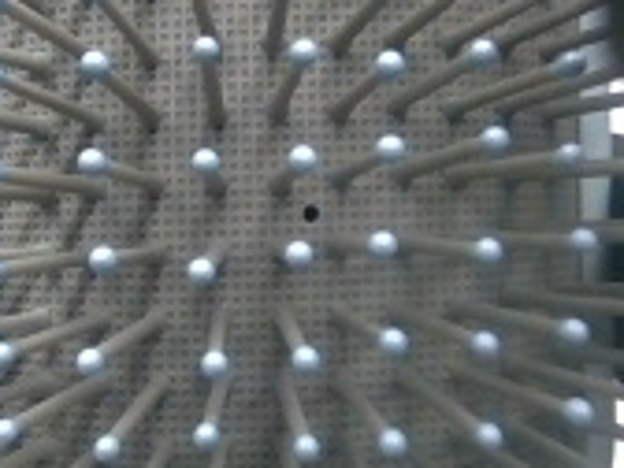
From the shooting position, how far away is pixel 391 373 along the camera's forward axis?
0.292 feet

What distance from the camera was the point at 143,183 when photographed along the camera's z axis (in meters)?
0.082

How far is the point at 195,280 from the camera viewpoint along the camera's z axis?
8.5 cm

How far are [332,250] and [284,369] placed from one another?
0.014 metres

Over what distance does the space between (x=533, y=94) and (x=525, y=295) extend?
2.2cm

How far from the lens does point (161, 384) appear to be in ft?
0.275

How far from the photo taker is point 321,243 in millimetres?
88

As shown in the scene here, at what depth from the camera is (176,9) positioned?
8.6 cm

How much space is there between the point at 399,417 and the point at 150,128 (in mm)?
42

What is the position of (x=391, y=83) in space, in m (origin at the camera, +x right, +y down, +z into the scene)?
(0.008, -0.016, 0.087)

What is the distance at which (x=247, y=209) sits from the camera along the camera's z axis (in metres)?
0.087

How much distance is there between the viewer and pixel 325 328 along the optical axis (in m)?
0.089

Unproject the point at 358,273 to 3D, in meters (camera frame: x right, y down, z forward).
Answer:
(0.005, 0.004, 0.090)

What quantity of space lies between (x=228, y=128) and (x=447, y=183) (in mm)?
25

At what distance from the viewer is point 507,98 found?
89 mm

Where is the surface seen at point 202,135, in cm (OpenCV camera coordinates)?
(-1.2, -1.1, 8.6)
